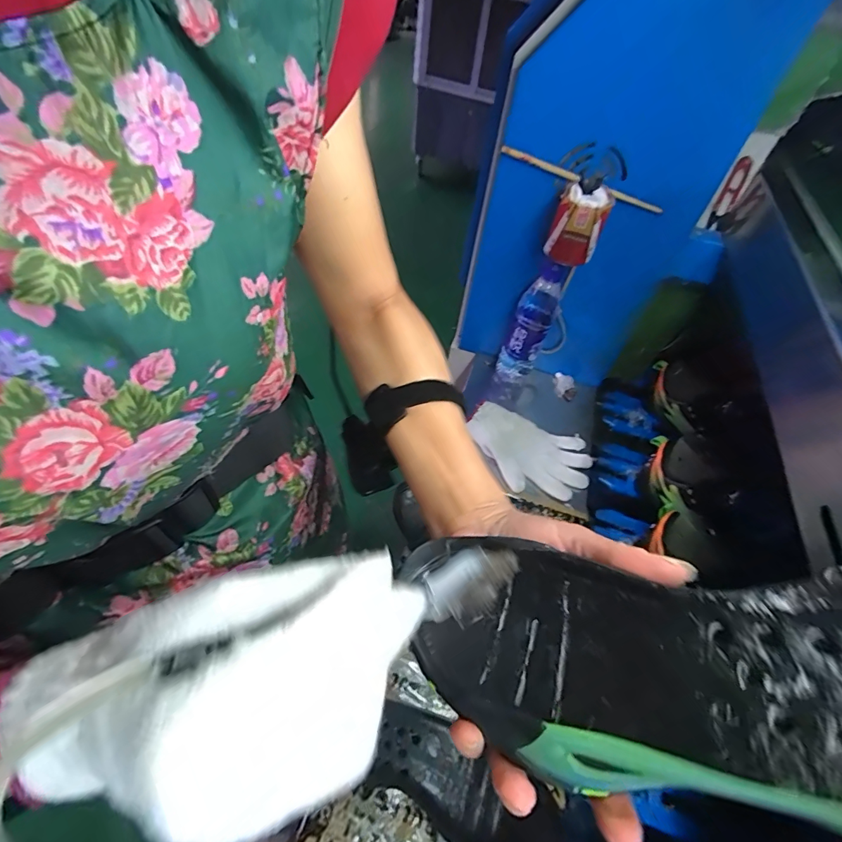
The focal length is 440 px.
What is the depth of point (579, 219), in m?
0.570
